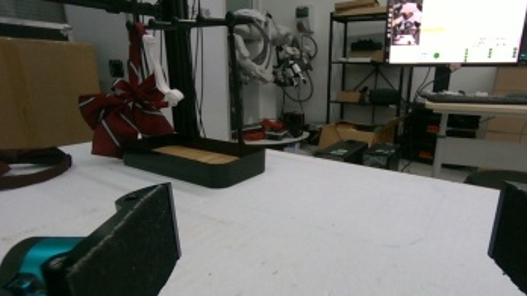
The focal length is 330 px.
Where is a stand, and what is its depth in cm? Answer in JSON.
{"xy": [193, 163], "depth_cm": 38.7}
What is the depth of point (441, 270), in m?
0.234
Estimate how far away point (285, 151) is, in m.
2.995
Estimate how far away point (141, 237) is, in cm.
7.5
